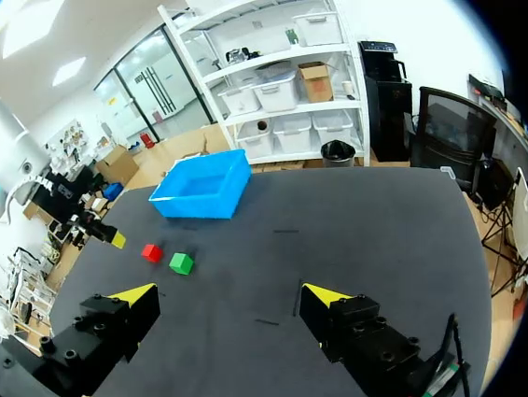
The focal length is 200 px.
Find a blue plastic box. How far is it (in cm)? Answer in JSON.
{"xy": [204, 186], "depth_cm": 54.3}
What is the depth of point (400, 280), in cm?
19.7
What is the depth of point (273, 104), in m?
1.163
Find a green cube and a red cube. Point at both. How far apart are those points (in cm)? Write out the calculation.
Green cube: pixel (181, 263), depth ~ 34.6 cm
Red cube: pixel (152, 252), depth ~ 40.6 cm
Gap in the image plane ~ 8.6 cm
Depth gap = 40.6 - 34.6 = 6.0 cm
Distance = sqrt(gap in the image plane**2 + depth gap**2) = sqrt(8.6**2 + 6.0**2) = 10.5 cm
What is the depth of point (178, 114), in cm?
335.0
